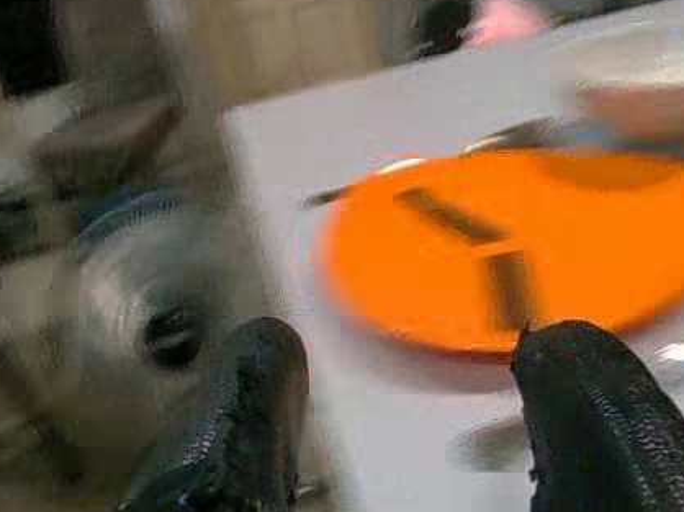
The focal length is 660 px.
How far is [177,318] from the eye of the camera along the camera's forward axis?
1.025 meters

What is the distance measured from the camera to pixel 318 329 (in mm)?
338

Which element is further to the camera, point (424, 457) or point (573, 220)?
point (573, 220)

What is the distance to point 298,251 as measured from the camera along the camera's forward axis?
0.414m

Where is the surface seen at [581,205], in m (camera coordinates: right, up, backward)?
(0.137, 0.029, -0.378)

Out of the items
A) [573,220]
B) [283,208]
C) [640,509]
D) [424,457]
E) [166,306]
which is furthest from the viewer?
[166,306]

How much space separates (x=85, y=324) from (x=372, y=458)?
0.886 metres

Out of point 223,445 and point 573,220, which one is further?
point 573,220

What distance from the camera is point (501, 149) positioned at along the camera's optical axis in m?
0.468

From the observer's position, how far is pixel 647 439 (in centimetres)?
6.5

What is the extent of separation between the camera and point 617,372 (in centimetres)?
7.6

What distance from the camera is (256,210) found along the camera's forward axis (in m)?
0.489

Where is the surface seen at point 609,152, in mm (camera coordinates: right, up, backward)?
(172, 66, -425)

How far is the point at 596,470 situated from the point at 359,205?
1.176ft

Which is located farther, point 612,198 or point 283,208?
point 283,208

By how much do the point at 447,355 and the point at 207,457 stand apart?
0.242 m

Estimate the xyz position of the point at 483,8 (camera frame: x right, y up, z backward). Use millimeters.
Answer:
(222, 384, -1046)

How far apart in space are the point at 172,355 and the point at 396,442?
80.6cm

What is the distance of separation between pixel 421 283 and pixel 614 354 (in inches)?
10.06

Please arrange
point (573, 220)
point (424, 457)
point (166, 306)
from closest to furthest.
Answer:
point (424, 457), point (573, 220), point (166, 306)

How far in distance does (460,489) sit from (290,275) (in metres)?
0.183

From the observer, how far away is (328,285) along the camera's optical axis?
0.374 meters

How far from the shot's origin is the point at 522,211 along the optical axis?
38.4 cm
